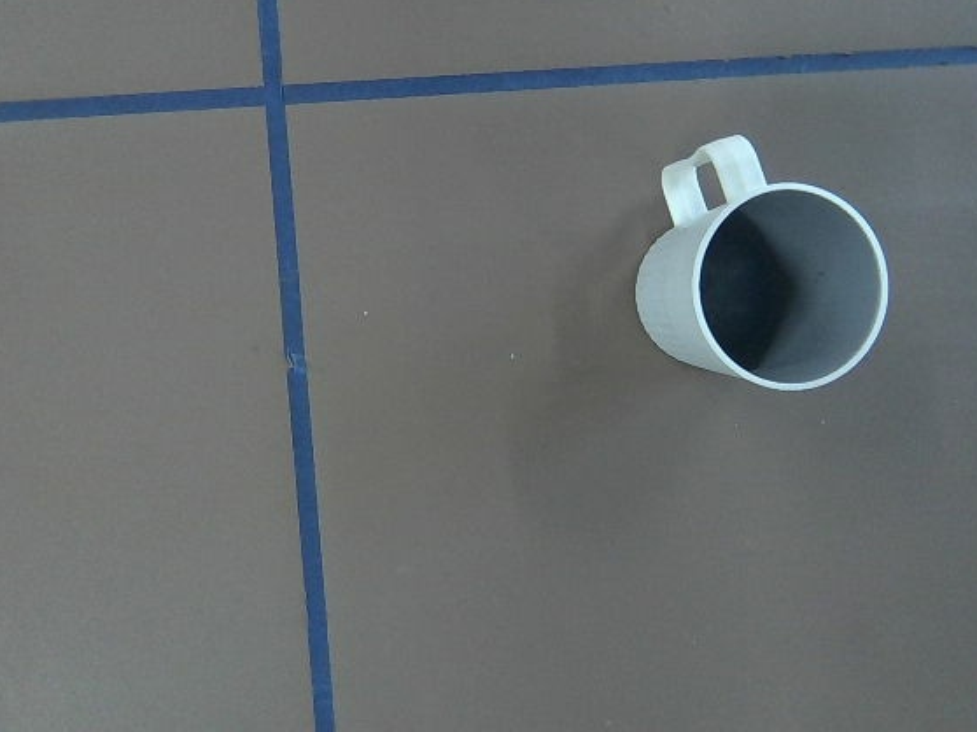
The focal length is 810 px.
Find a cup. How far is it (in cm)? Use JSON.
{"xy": [760, 289], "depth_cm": 42.3}
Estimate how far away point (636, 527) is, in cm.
42.3
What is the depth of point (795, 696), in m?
0.43
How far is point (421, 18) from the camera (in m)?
0.41
